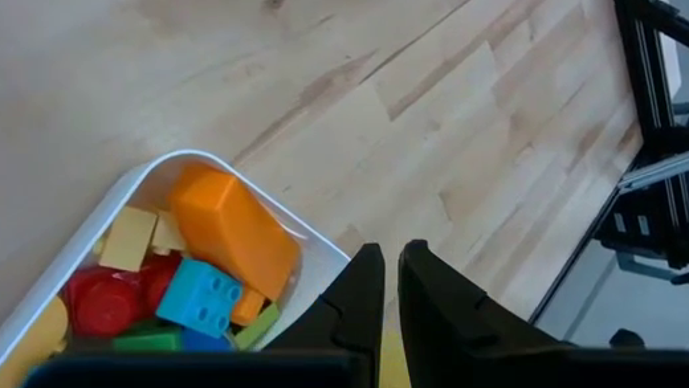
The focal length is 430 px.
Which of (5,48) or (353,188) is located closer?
(5,48)

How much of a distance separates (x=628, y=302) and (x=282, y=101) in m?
2.674

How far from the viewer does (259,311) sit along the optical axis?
265mm

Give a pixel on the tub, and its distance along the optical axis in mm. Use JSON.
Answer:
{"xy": [253, 194], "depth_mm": 217}

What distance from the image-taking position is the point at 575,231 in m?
0.573

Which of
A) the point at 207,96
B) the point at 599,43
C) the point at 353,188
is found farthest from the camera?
the point at 599,43

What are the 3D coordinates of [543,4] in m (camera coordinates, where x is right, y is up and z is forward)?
(0.229, 0.218, 0.482)

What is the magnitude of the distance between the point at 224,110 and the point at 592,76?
51.0cm

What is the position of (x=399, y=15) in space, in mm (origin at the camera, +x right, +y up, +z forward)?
(47, 152, 359)

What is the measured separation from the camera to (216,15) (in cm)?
27.2

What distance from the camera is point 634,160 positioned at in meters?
0.664

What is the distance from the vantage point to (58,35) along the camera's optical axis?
0.226 m

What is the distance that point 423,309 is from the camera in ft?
0.259

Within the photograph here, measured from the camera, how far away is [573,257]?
576mm

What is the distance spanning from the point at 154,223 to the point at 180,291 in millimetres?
40

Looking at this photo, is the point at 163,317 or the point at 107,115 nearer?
the point at 163,317

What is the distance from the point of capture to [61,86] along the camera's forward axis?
0.229 m
